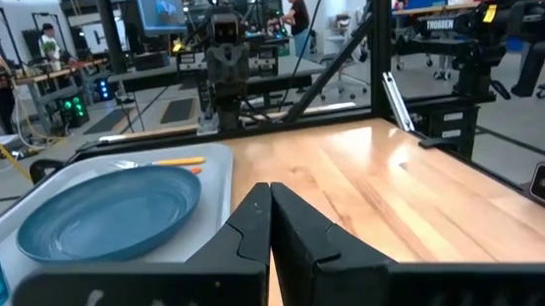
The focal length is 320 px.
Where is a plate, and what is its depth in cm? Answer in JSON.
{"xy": [112, 214], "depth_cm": 49.1}
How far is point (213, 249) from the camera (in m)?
0.063
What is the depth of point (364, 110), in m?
0.777
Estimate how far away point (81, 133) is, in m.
4.439
